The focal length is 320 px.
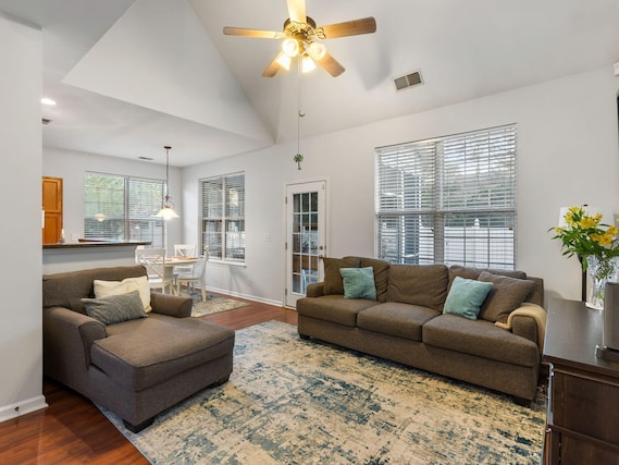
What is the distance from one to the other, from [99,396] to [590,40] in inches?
187

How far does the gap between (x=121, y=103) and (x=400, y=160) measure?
3378 millimetres

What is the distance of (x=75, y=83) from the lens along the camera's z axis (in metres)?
3.09

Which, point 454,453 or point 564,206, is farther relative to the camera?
point 564,206

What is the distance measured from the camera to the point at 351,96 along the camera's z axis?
4.00 m

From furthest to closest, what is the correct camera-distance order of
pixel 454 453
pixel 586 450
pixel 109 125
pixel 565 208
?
pixel 109 125 → pixel 565 208 → pixel 454 453 → pixel 586 450

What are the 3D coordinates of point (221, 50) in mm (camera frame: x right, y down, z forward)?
(-1163, -2394, 4146)

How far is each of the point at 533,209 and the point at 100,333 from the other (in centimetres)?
397

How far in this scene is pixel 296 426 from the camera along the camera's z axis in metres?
2.08

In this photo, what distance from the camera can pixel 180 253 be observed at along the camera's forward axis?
6.31 meters

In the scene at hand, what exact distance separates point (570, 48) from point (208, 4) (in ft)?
12.3

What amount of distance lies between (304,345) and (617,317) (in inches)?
113

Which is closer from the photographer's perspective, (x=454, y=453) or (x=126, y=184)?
(x=454, y=453)

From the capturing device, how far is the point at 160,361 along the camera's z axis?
2.04 metres

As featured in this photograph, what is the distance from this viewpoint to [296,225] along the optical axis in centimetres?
512

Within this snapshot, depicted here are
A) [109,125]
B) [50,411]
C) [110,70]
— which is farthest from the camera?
[109,125]

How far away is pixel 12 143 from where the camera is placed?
219cm

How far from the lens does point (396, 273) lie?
3711 mm

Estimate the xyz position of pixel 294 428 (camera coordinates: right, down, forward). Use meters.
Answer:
(-0.10, 1.28, 2.06)

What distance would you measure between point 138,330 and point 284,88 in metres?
3.45

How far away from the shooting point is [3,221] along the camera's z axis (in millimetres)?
2159

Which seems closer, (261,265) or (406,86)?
(406,86)

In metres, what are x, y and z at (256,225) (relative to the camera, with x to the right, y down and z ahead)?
(-0.96, -0.12, 5.67)
